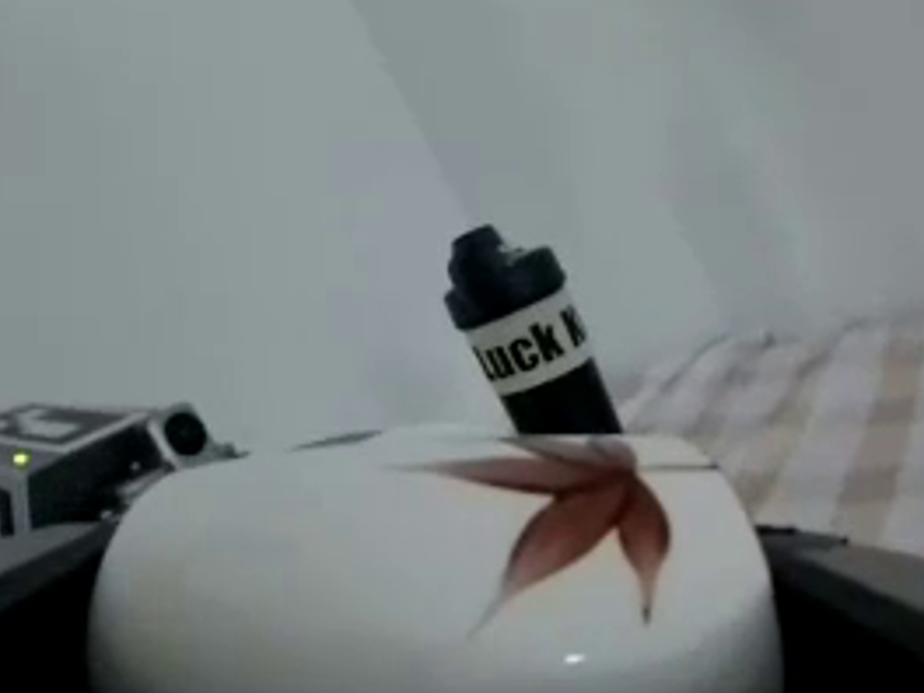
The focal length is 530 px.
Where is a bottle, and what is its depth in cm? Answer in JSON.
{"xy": [516, 337], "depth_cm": 34.0}
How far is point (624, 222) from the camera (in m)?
0.554
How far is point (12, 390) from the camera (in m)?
0.460
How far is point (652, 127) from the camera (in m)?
0.489
